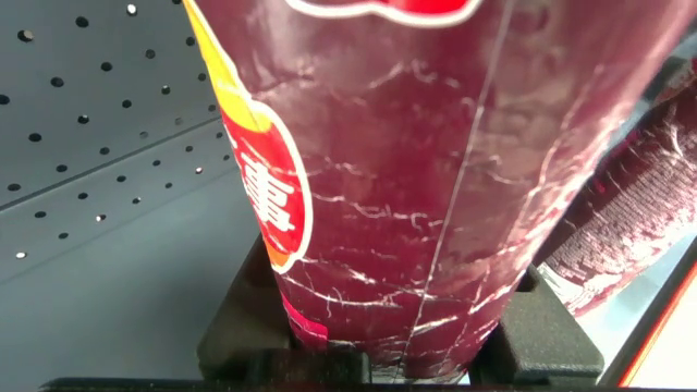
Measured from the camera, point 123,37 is 19 cm away.
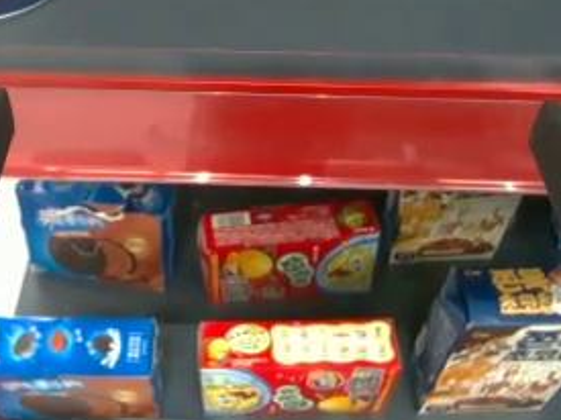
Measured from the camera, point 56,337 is 48 cm away.
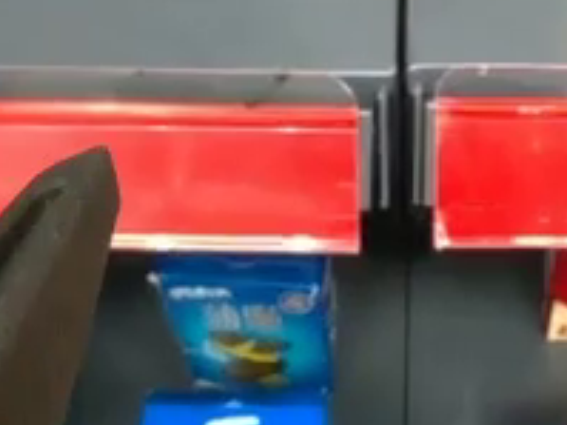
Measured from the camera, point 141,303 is 66 cm away.
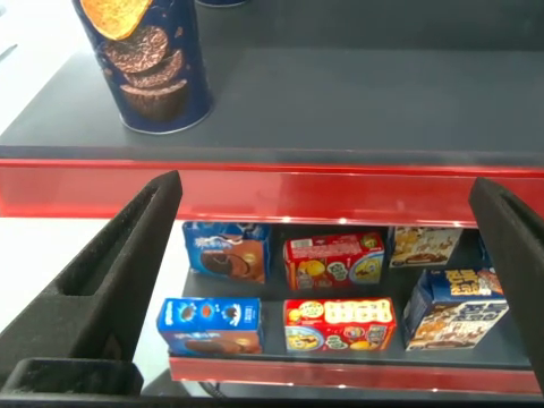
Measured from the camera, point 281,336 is 54 cm away.
